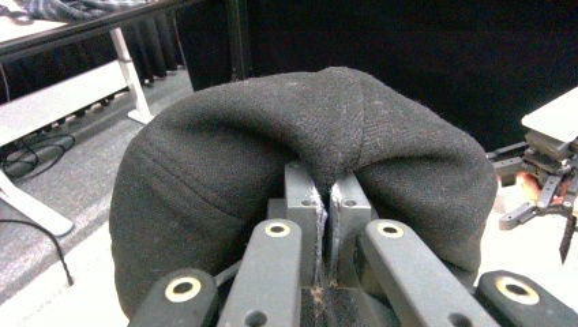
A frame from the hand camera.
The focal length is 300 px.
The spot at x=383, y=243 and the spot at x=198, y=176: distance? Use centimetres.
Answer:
approximately 6.3cm
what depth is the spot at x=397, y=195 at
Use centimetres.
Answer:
approximately 9.8cm
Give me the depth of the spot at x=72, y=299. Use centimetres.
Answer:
approximately 39.2cm
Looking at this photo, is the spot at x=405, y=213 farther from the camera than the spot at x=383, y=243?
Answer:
yep
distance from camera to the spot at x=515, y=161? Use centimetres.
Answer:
approximately 38.5cm
